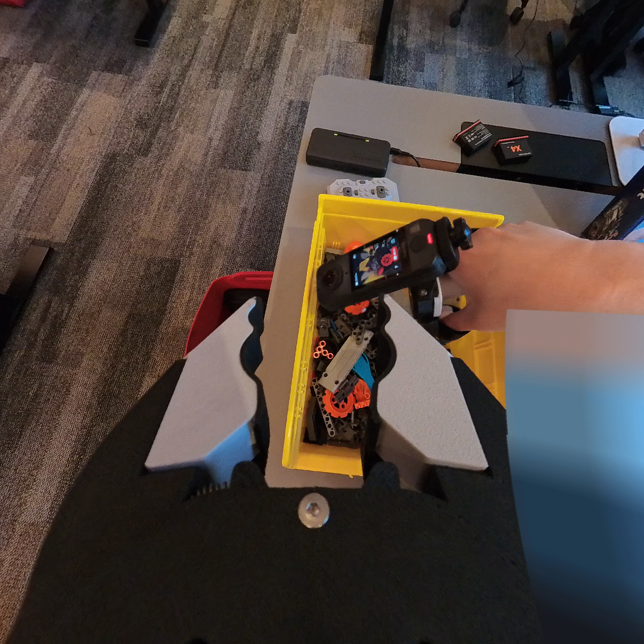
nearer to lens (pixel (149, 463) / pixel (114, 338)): pixel (149, 463)
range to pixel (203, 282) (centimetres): 113.7
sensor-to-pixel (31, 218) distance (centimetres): 118.3
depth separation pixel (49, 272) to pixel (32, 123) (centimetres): 20.0
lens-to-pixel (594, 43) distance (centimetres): 157.0
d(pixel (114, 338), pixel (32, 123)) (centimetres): 122.5
